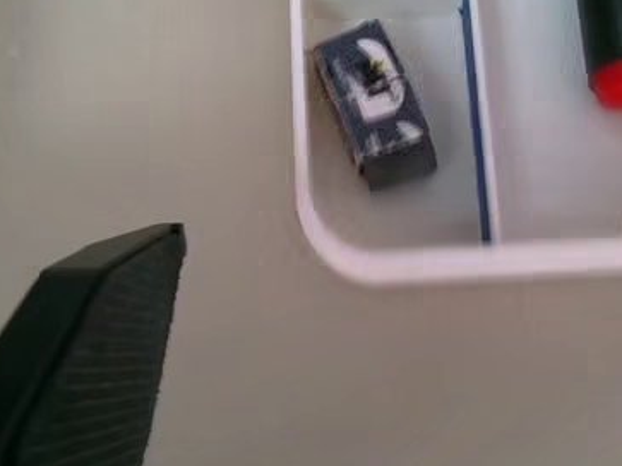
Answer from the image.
> closer one? the spot at (400,119) / the spot at (129,382)
the spot at (129,382)
> Hey, which is nearer the camera, the spot at (463,98) or the spot at (43,360)?
the spot at (43,360)
> Estimate depth: the spot at (513,182). In cm, please.
14.9 centimetres
> The spot at (213,55): less than 40 centimetres from camera?
yes
> Estimate how far from the lens the spot at (496,21) is. In cm, please.
15.8 centimetres
> Measure the spot at (463,98) to the spot at (400,119), straight line. In cm, please.
2.0 centimetres
> what's the real distance the spot at (213,55) to the spot at (43,360)
In cm, please.
11.9 centimetres
